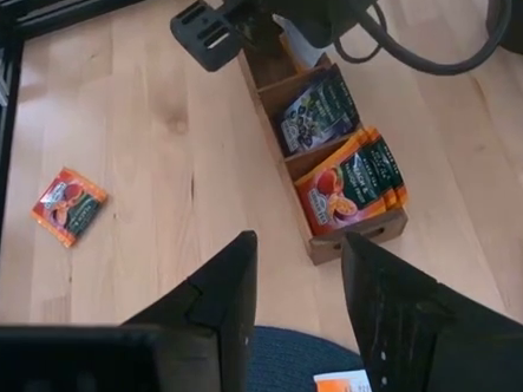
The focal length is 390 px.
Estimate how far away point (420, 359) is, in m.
0.066
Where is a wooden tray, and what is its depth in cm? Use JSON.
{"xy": [274, 78], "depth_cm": 37.4}
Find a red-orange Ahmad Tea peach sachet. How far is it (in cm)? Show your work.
Pixel: (72, 200)
Opposite edges: (49, 231), (88, 180)
Apparent span = sqrt((88 - 49)^2 + (231 - 180)^2) = 64 px
Real span ≈ 6.7 cm
Distance from the camera = focal length * real span / apparent span = 390 * 6.7 / 64 = 40.8 cm
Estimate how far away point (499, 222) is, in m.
0.312
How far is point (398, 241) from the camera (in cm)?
32.6
